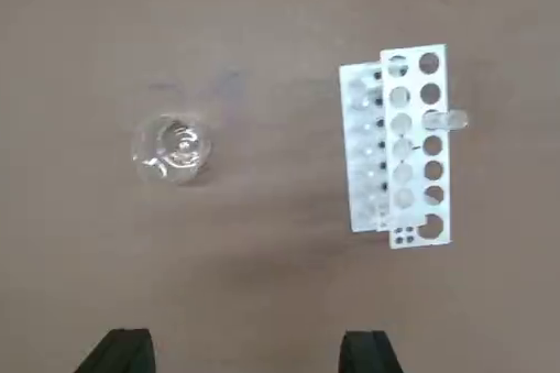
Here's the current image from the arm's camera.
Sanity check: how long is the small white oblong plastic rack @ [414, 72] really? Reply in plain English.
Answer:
I'd guess 21.8 centimeters.
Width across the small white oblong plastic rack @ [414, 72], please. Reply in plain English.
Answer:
Roughly 6.7 centimeters.
